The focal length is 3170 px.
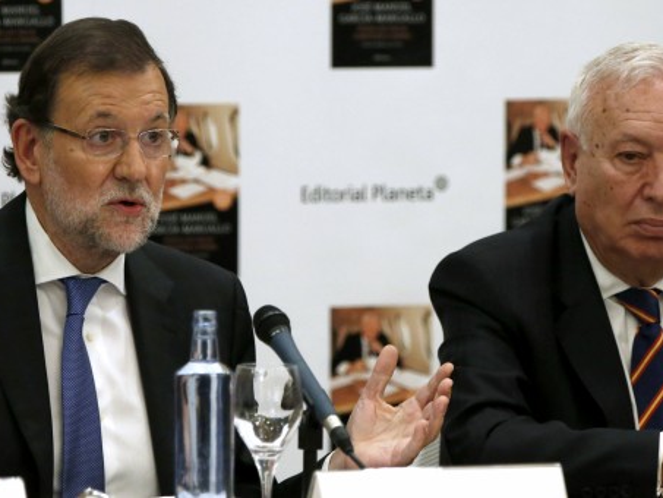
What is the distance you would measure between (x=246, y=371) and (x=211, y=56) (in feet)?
13.8

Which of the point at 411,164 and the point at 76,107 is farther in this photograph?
the point at 411,164

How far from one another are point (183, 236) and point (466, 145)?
0.93 m

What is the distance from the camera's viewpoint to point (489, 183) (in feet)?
32.8

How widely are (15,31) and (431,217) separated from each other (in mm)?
1425

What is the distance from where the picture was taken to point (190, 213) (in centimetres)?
989

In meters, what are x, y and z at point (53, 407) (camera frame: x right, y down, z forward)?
(-0.64, 0.37, 7.28)

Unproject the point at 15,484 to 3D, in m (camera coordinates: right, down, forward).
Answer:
(-0.51, 0.38, 5.06)

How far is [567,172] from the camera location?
8217 millimetres

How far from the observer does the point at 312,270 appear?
9.93 meters

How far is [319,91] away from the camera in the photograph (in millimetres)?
9883

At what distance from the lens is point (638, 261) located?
7.87 m

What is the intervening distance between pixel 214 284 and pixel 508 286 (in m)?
0.74

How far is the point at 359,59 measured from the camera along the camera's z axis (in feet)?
32.6

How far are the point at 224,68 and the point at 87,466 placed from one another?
9.48ft

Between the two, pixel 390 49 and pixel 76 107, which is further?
pixel 390 49

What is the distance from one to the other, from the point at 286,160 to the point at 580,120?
1.99 meters

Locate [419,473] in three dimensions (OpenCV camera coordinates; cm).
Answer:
(15, 38, 535)

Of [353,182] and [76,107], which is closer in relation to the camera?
[76,107]

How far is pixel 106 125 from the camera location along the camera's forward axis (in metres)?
7.48

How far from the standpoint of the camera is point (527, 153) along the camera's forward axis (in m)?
10.0
